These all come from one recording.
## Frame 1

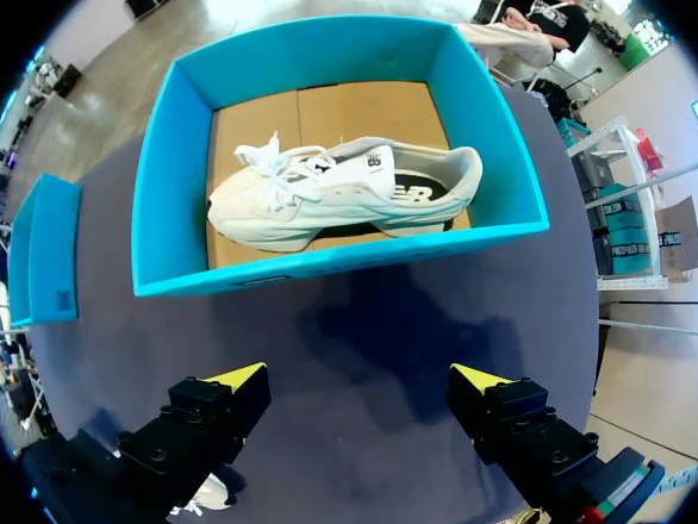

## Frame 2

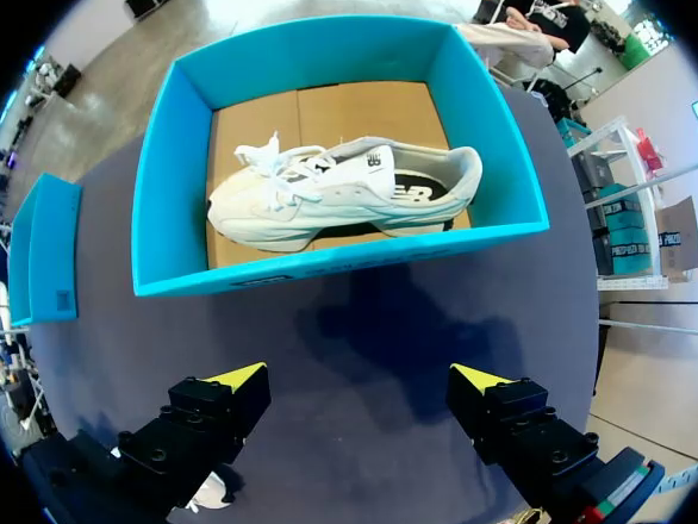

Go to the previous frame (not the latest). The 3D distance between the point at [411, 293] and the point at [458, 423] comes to 21.0 cm.
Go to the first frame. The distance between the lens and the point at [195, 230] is 27.8 cm.
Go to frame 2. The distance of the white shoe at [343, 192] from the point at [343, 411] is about 26.4 cm.
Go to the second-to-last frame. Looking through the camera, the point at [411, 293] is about 30.1 cm away.
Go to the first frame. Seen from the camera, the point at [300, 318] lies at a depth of 29.5 cm.
